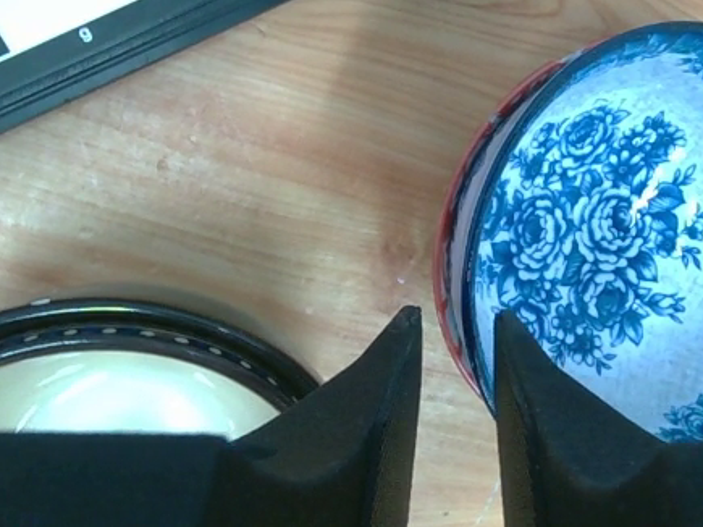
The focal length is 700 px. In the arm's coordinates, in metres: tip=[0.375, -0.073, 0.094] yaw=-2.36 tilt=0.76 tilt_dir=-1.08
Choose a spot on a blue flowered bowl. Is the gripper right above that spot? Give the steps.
Blue flowered bowl: pixel (644, 217)
Going straight down, the gripper lands at: (392, 251)
Offset right in the picture ≈ 0.063 m
Offset up in the picture ≈ 0.017 m
Picture right, in the arm's axes = (cos(yaw), sin(yaw)) = (cos(-2.36), sin(-2.36)) = (-0.710, -0.704)
Picture up, in the arm's axes = (-sin(yaw), cos(yaw)) = (0.704, -0.710)
Move = offset right · picture right + offset up · picture up = 0.063 · (-0.710, -0.704) + 0.017 · (0.704, -0.710) = (-0.033, -0.056) m
New position = tip + move = (0.375, -0.073) + (-0.033, -0.056) = (0.342, -0.129) m
Distance to move = √((-0.033)² + (-0.056)²) = 0.065 m
Lined up (within 0.02 m)? 0.065 ≥ 0.02, so no
